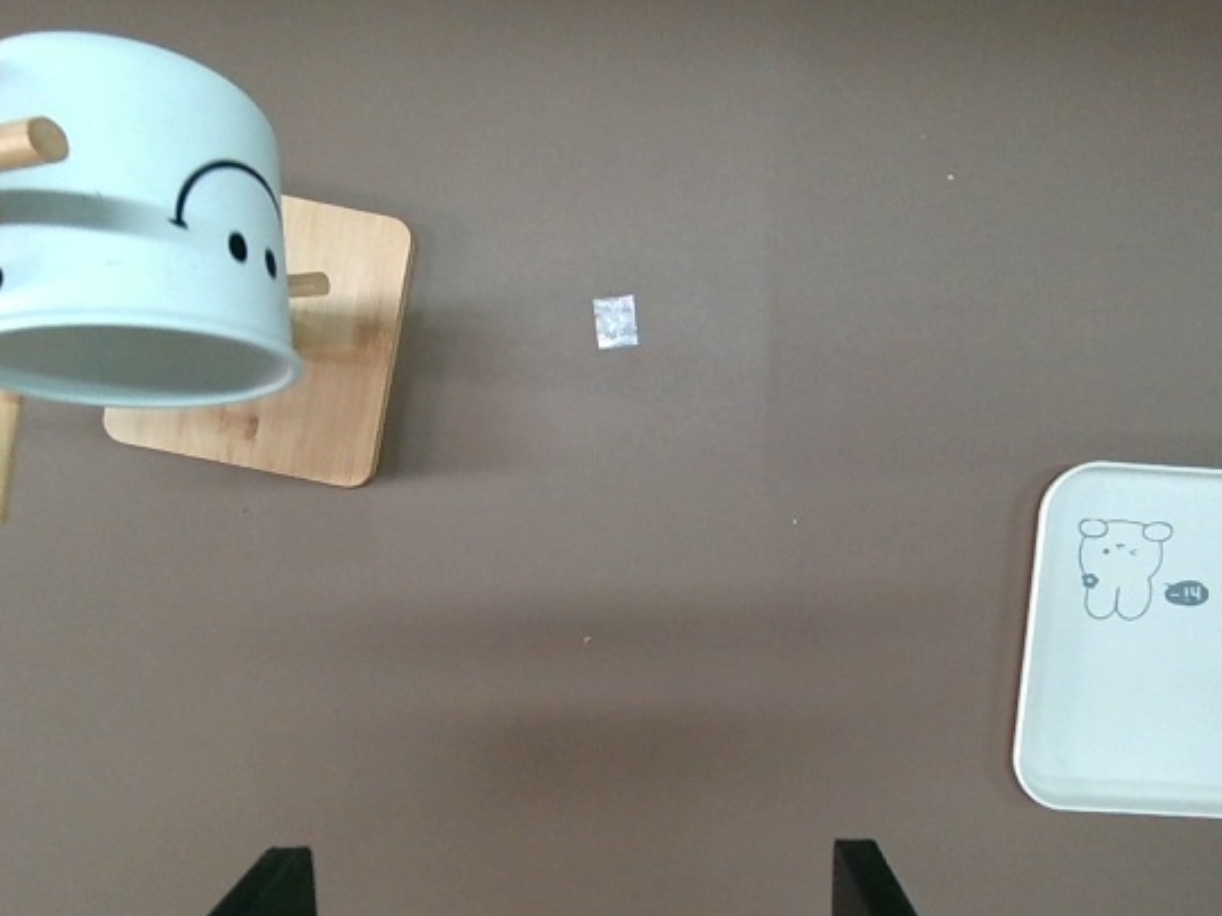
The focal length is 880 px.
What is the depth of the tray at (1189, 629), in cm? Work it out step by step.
Actual span ≈ 21.9 cm
Edge pixels: (1181, 815), (1199, 471)
Span in pixels = √((1199 - 1181)² + (815 - 471)²) = 344 px
Distance = focal length · actual span / span in pixels = 880 · 21.9 / 344 = 56.0 cm
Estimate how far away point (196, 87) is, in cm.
24.4
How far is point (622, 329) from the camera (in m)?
0.52
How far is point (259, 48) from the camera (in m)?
0.51
